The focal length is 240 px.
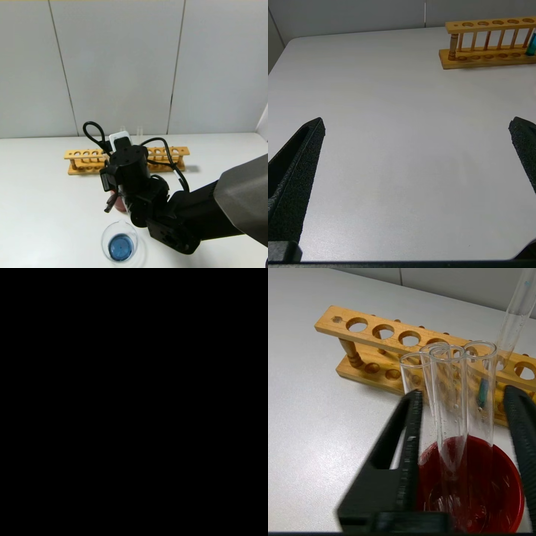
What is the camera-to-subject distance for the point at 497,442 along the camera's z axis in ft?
0.874

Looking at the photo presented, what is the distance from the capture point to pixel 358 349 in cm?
34.5

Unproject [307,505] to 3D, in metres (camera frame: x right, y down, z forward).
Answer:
(-0.090, 0.101, 0.255)

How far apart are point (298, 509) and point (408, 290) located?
37.6cm

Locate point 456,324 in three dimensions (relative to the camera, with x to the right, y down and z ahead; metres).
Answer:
(0.088, -0.126, 0.383)

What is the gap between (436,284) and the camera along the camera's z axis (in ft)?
1.379

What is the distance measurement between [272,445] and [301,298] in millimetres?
275

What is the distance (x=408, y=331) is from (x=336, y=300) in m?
0.243

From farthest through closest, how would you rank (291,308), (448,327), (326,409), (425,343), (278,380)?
(291,308) > (448,327) > (278,380) > (326,409) > (425,343)

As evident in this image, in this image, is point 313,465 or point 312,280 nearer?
point 313,465

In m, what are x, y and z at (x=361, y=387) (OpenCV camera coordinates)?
(-0.050, -0.018, 0.329)

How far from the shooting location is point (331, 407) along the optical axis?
317 mm

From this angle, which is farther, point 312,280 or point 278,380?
point 312,280

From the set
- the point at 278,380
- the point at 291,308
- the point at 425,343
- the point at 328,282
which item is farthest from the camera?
the point at 328,282

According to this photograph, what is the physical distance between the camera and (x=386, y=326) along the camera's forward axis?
0.262 m

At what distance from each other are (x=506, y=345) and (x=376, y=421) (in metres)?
0.173

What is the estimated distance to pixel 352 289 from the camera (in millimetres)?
457

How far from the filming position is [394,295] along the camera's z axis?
1.433ft

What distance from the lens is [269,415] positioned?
31.9cm

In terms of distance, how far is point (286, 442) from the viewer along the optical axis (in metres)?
0.296

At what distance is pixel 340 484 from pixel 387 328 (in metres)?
0.170

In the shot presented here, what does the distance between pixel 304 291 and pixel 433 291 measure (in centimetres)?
22.6
